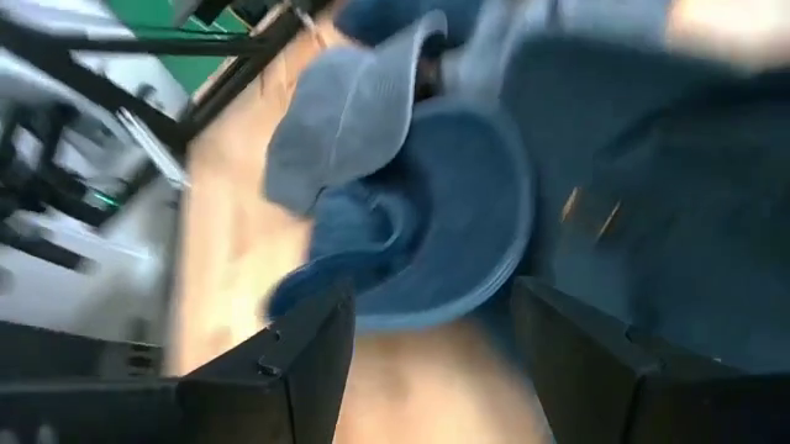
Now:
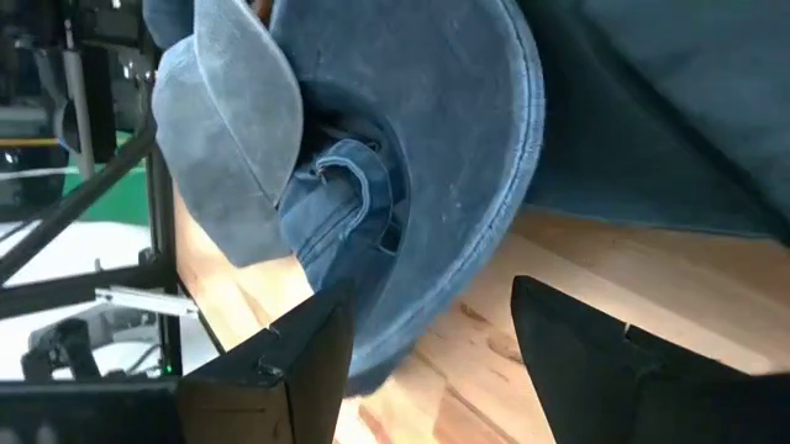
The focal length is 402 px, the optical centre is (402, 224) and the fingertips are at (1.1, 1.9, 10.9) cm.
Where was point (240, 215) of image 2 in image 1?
[296, 170]
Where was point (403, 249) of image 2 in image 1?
[389, 282]
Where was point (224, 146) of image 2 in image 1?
[328, 127]
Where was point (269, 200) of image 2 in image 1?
[323, 179]
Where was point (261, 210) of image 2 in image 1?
[312, 179]
